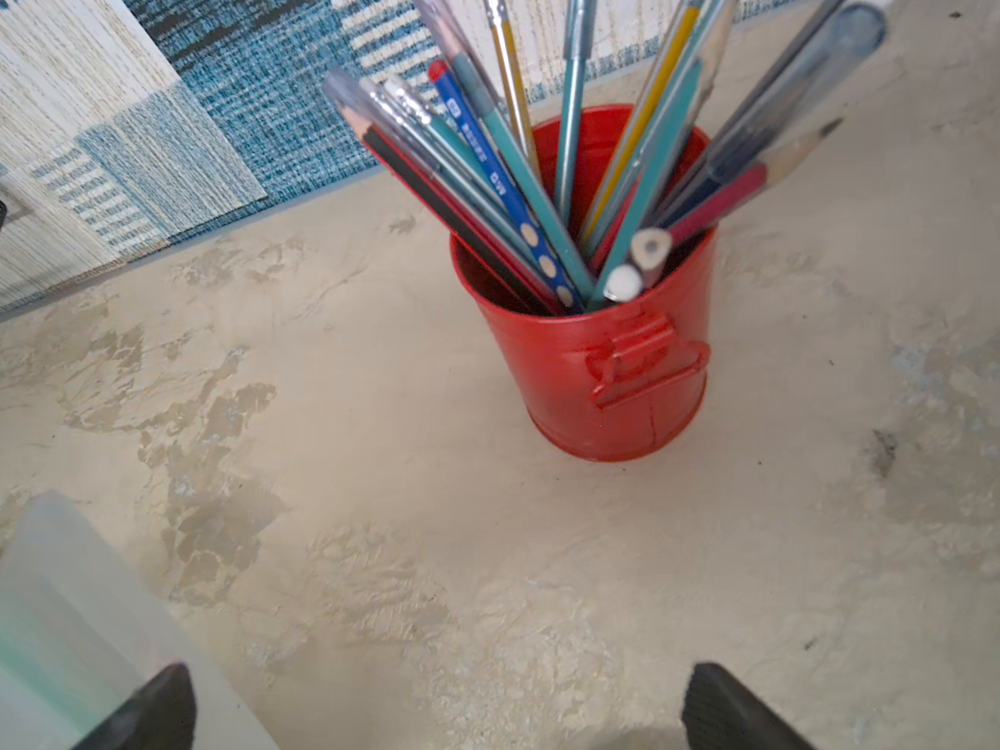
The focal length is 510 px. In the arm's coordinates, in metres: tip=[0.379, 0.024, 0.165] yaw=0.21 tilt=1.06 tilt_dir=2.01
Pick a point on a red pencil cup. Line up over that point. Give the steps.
Red pencil cup: at (608, 370)
Spot straight below the gripper: (577, 729)
Error right in the picture ≈ 0.038 m
Error up in the picture ≈ 0.097 m
Picture right, in the arm's axes = (cos(yaw), sin(yaw)) = (cos(0.21), sin(0.21)) = (0.978, 0.208)
Picture up, in the arm's axes = (-sin(yaw), cos(yaw)) = (-0.208, 0.978)
Move = error right × picture right + error up × picture up = 0.038 × (0.978, 0.208) + 0.097 × (-0.208, 0.978) = (0.017, 0.103) m
Target = tip + move = (0.379, 0.024) + (0.017, 0.103) = (0.396, 0.127) m
Distance to move = √(0.017² + 0.103²) = 0.104 m
Lined up to begin with (within 0.02 m)? 0.104 ≥ 0.02, so no
